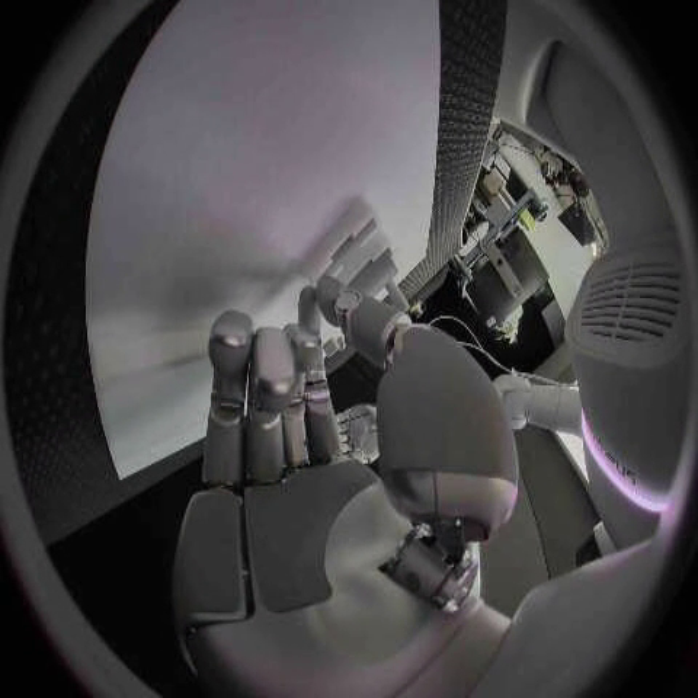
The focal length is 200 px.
measured depth of point <265, 223>: 76 mm
front-most of point <463, 162>, point <371, 146>: point <371, 146>
point <452, 172> depth from viewpoint: 150 mm
camera range to point <255, 253>: 86 mm
lens-to-point <329, 157> distance: 69 mm
measured depth of point <412, 268>: 324 mm
distance point <412, 268> to point <329, 157>: 288 mm
